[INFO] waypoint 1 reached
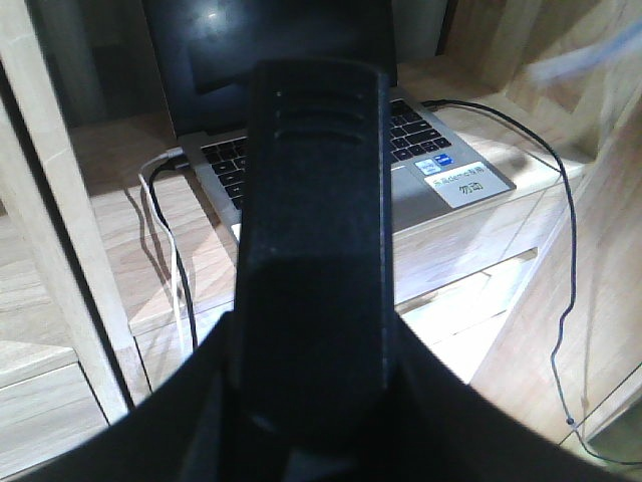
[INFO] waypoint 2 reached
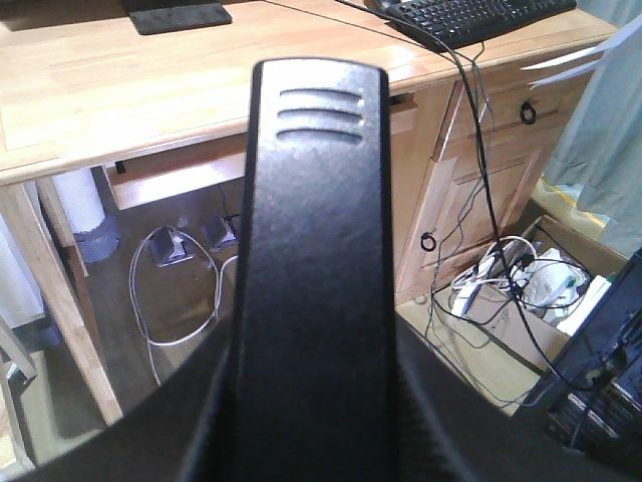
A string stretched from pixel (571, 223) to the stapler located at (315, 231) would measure 70.3 in.
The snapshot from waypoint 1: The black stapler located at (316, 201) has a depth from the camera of 3.9 in.
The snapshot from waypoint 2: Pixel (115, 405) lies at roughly 40.3 in from the camera.
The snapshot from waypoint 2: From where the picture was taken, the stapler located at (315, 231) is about 3.9 in away.
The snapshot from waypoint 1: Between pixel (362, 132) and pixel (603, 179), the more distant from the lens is pixel (603, 179).
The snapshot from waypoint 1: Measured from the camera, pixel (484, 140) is 24.2 in away.
